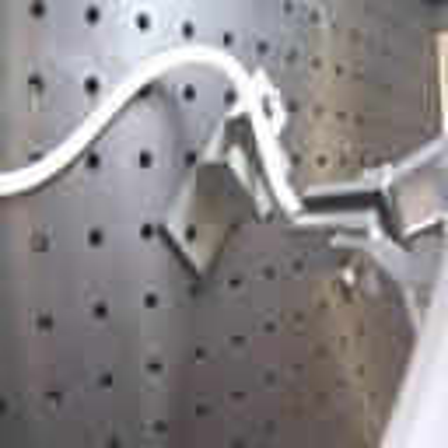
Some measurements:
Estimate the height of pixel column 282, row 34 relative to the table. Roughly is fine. 0 millimeters.
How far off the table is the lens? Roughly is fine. 157 millimeters.
